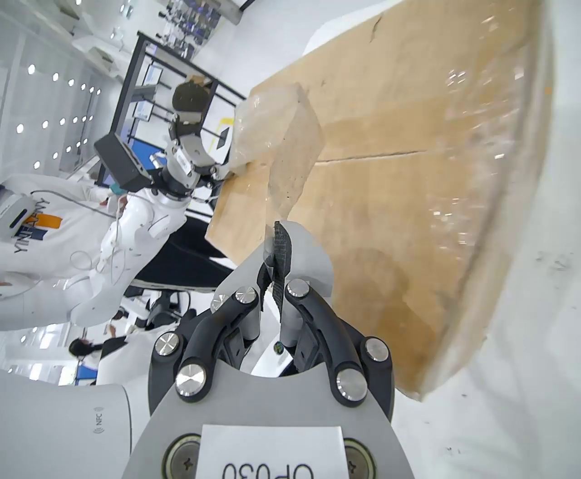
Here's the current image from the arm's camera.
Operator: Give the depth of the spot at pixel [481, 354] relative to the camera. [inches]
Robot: 7.1 in
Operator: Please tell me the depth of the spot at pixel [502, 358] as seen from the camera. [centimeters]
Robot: 16.7 cm
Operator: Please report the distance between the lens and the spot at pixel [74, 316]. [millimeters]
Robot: 445 mm
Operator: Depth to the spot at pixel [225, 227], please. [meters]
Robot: 0.303 m
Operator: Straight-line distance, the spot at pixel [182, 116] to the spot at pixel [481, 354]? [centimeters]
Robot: 44.1 cm
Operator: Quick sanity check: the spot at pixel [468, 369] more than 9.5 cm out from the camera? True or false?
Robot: True
